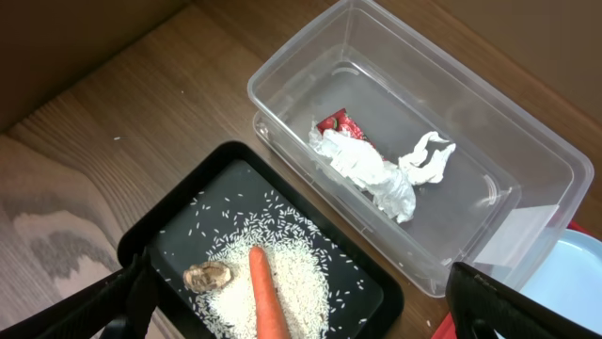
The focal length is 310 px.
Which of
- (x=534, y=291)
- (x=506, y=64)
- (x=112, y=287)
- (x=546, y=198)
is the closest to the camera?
(x=112, y=287)

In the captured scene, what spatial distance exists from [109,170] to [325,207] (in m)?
0.284

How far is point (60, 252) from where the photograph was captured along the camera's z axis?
36.5 cm

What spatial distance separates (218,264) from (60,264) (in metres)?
0.194

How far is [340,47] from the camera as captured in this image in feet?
1.405

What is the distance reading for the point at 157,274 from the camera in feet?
1.160

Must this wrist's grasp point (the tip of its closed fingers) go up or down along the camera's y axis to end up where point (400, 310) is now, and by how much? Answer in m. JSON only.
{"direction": "down", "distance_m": 0.115}

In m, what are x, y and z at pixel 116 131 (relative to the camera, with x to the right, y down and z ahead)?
(-0.252, -0.053, 0.411)

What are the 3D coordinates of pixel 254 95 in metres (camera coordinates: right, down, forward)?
(-0.048, -0.076, 0.313)

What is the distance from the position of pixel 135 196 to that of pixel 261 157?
0.168 m

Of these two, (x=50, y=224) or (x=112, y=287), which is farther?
(x=50, y=224)

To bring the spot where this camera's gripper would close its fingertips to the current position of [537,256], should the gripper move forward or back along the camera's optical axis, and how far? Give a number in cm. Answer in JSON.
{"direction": "forward", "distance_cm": 17.4}

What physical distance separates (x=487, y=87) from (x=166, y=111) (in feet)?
1.304

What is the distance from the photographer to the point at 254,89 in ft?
1.050

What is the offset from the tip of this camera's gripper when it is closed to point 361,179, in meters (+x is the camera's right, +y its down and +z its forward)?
(0.067, -0.024, 0.244)

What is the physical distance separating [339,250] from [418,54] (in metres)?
0.248

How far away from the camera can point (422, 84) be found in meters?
0.390

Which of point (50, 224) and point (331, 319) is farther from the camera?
point (50, 224)

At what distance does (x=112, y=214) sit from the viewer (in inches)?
14.87

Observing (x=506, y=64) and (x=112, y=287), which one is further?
(x=506, y=64)

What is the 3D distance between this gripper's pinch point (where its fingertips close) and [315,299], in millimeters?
278

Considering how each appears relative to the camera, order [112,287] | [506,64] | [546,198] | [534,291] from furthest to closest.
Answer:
1. [506,64]
2. [534,291]
3. [546,198]
4. [112,287]

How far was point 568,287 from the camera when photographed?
1.164 feet

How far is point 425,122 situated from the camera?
422 millimetres

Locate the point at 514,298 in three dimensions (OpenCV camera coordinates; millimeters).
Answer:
(48, 29, 68)

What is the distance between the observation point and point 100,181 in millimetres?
390

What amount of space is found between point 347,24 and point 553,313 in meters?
0.391
